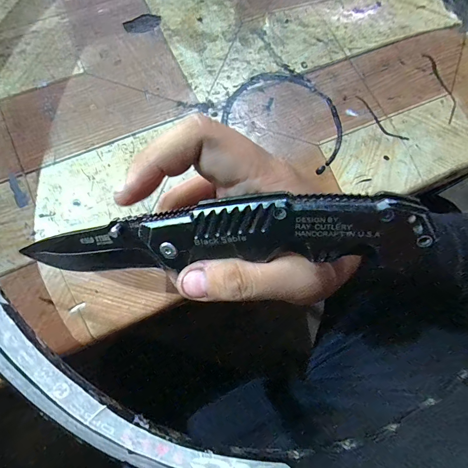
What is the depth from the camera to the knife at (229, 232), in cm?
13.1
